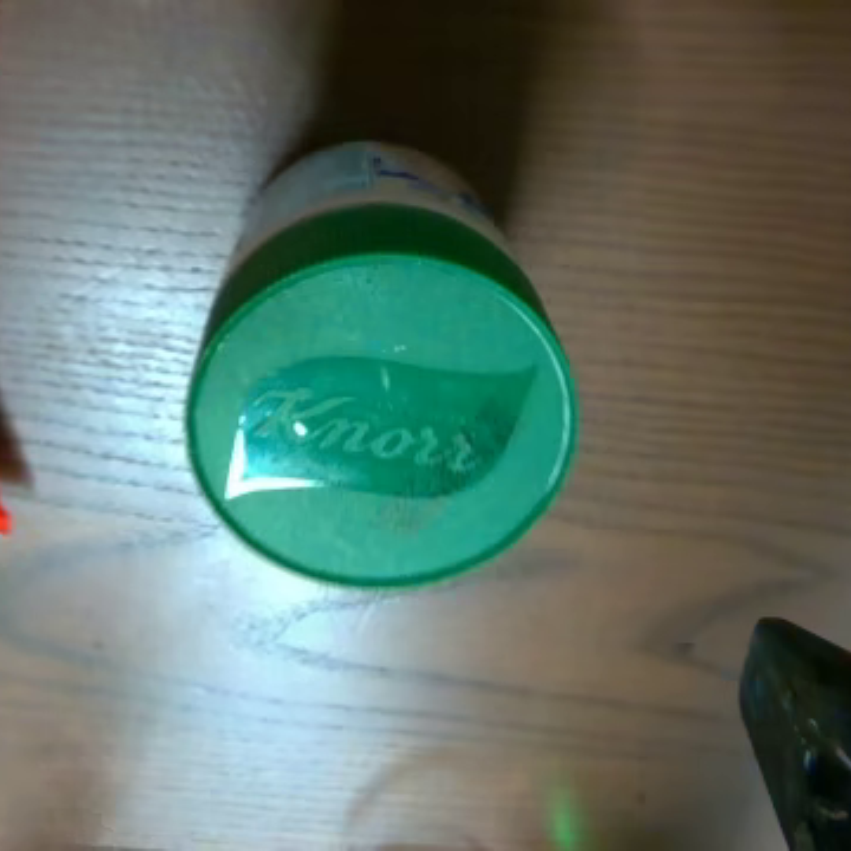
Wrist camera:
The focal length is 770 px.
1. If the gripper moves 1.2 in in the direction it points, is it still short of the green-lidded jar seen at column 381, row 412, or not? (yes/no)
Yes.
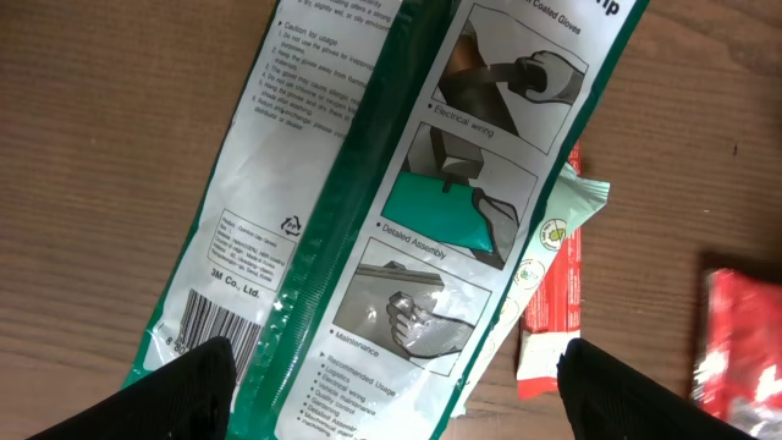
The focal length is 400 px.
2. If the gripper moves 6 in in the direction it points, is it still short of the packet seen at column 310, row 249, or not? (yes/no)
No.
